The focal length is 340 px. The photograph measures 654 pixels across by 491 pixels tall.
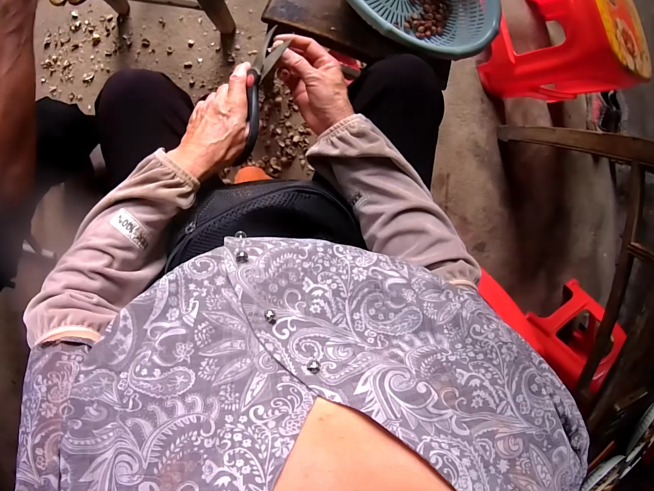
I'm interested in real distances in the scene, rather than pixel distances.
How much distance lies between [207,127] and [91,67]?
646mm

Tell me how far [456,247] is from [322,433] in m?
0.261

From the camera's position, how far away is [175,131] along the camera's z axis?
1.187ft

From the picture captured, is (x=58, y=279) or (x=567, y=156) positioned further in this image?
(x=567, y=156)

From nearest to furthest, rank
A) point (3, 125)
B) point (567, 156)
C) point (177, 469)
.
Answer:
point (177, 469) < point (3, 125) < point (567, 156)

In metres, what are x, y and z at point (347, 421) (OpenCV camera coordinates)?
(0.016, 0.101, 0.179)

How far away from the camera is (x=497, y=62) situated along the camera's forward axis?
29.73 inches

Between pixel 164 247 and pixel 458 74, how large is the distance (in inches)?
35.51

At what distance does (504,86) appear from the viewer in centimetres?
79.3

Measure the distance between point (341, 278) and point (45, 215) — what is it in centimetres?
91.2

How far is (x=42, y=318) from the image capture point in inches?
8.51

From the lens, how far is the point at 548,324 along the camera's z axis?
3.380 feet

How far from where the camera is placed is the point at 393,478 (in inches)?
5.79

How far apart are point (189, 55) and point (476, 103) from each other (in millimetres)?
806

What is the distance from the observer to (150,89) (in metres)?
0.334

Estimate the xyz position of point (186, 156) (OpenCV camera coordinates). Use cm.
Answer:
(-14.9, -9.9, 33.6)

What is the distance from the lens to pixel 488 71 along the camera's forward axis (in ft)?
2.665

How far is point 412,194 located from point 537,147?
920mm

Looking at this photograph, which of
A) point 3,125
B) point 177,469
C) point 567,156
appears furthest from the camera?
point 567,156

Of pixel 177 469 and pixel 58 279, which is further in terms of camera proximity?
pixel 58 279

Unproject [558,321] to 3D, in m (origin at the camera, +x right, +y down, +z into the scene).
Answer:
(0.895, 0.260, 1.037)

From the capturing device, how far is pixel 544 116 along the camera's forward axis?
0.900 metres
